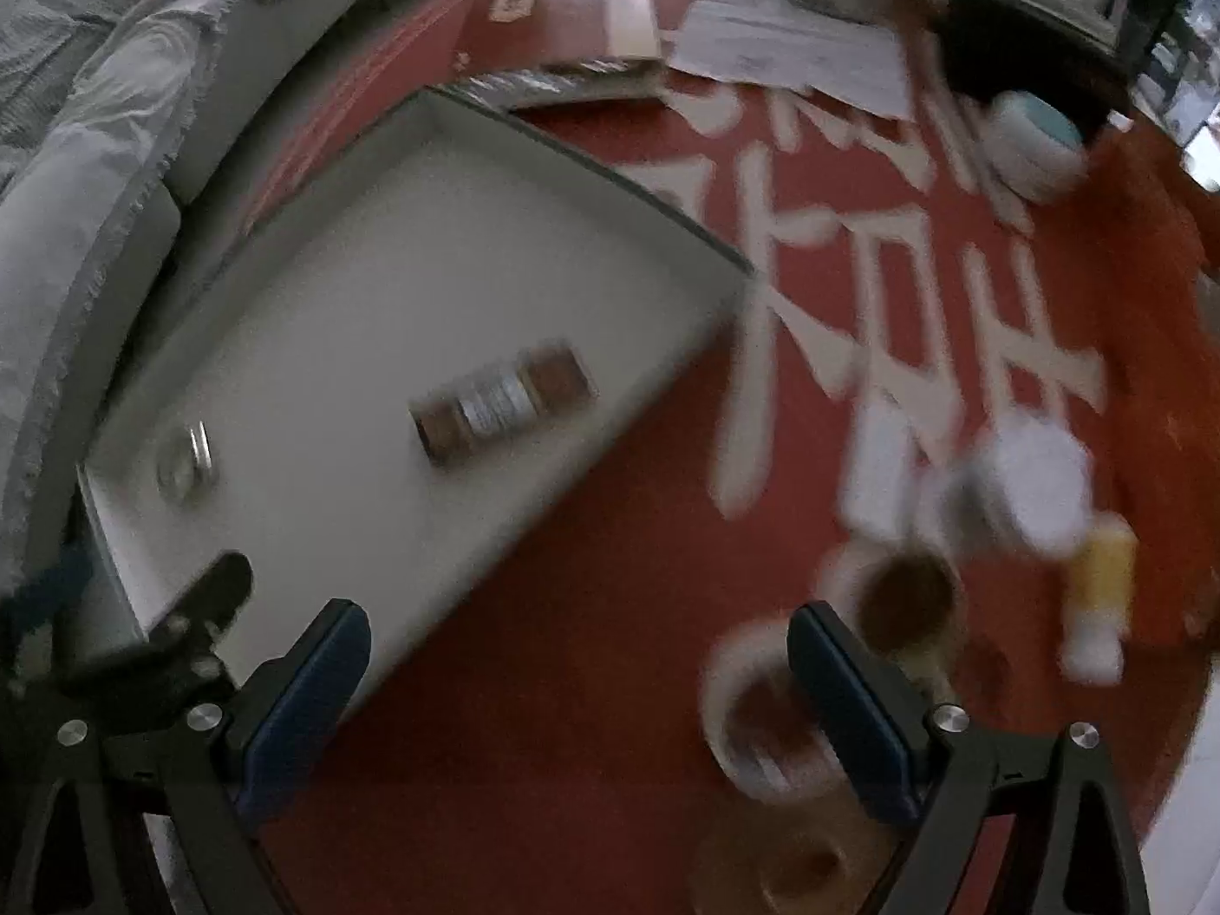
Input: camera to the small brown spice jar distance pls
Roughly is fine.
Output: about 193 mm
Input: Determine whether the small brown spice jar is wider than 13 mm.
Output: yes
Input: Need depth of the white lidded container from the camera. Roughly is fine.
Output: about 108 mm
Input: What is the depth value of the white shallow tray? Roughly is fine.
Output: about 201 mm
